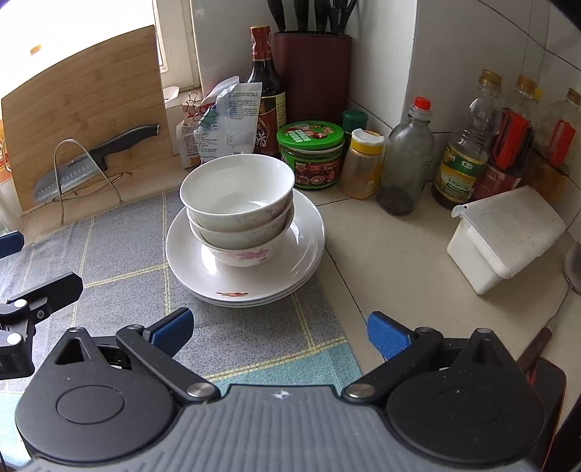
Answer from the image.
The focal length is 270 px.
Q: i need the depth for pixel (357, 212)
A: 15 in.
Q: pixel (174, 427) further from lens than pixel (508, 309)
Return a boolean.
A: False
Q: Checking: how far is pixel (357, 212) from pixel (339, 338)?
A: 8 in.
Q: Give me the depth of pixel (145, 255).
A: 13 in.
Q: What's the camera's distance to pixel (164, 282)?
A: 11 in.
